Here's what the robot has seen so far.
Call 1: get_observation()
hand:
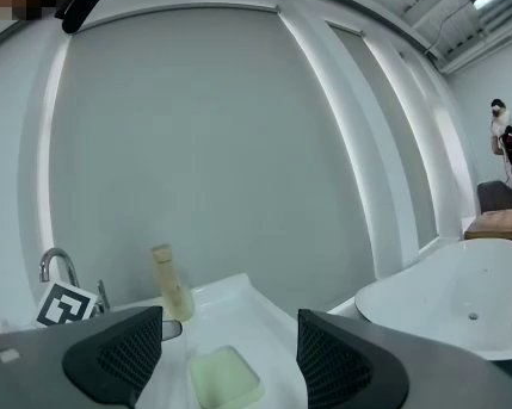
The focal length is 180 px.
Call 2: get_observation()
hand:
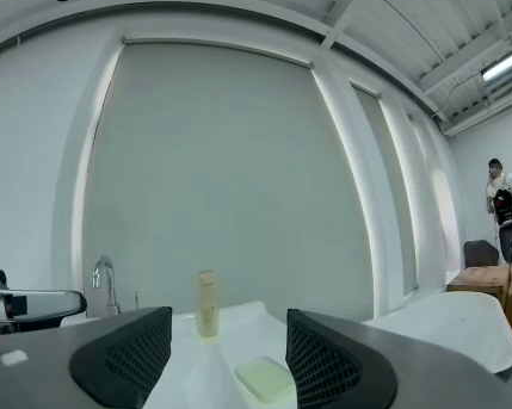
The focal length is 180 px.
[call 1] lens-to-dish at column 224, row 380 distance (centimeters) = 18
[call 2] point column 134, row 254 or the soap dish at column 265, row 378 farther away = point column 134, row 254
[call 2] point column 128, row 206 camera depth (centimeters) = 67
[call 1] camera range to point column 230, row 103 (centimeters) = 82
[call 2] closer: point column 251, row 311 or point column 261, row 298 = point column 251, row 311
